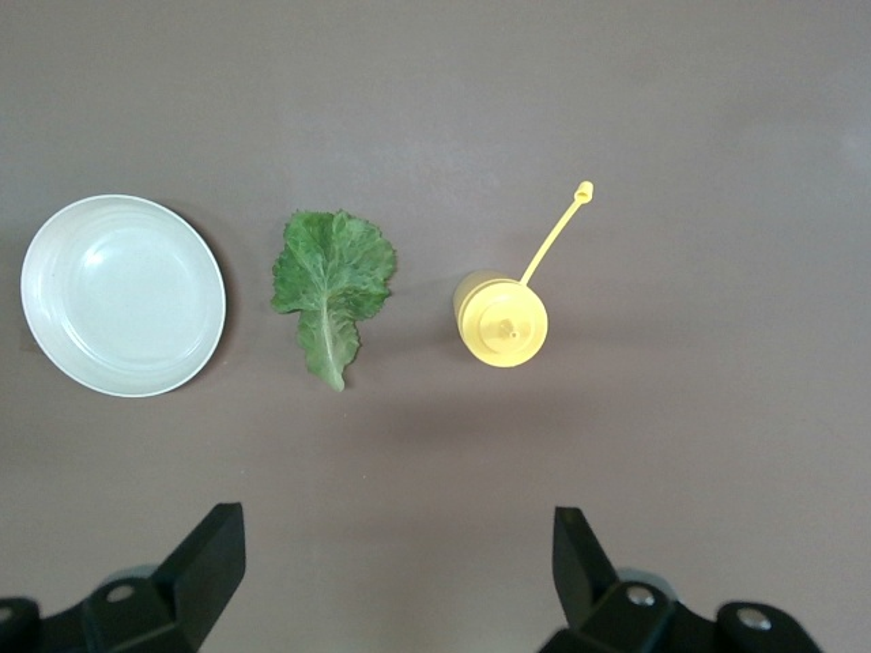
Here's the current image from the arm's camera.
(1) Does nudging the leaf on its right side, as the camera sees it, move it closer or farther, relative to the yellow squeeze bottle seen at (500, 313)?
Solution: Farther
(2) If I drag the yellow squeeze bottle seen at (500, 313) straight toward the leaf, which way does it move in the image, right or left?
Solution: Left
